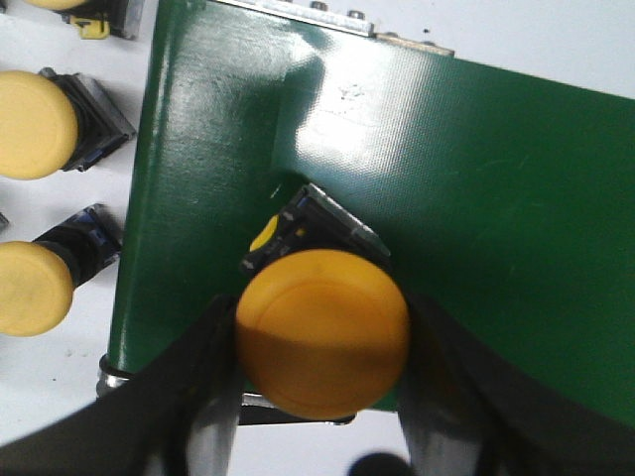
Is the orange-yellow mushroom-capped button at 322,326's width bigger than 5 cm?
Answer: No.
